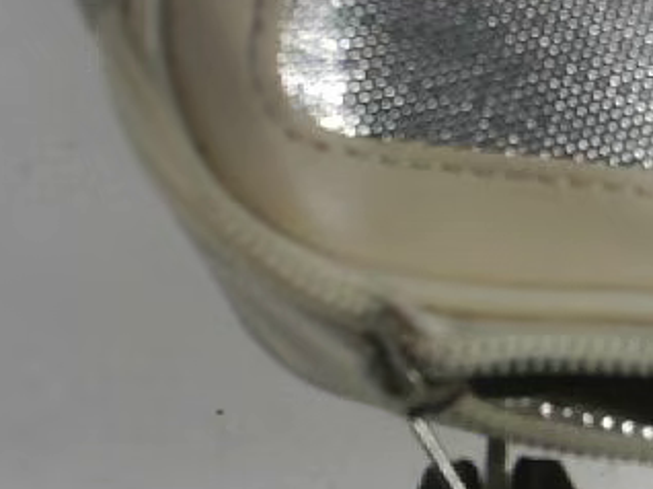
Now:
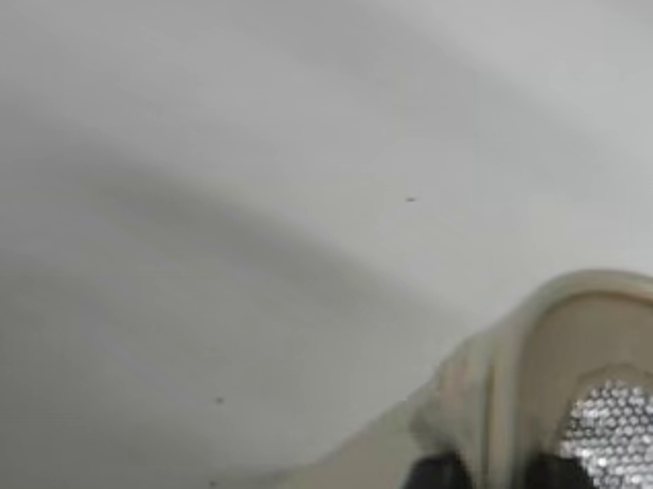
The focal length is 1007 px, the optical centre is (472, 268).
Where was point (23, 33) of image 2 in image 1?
out of view
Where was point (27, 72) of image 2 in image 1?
out of view
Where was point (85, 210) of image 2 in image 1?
out of view
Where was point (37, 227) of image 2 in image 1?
out of view
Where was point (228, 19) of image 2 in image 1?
out of view
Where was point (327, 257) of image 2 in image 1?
out of view
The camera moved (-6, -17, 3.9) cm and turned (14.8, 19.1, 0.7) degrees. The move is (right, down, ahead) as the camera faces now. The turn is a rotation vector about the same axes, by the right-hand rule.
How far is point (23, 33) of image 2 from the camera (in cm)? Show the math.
Match in image 1: out of view, so can't triangulate
Depth by eye ≈ 25.3 cm
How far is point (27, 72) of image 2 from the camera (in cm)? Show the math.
Match in image 1: out of view, so can't triangulate
Depth by eye ≈ 25.0 cm
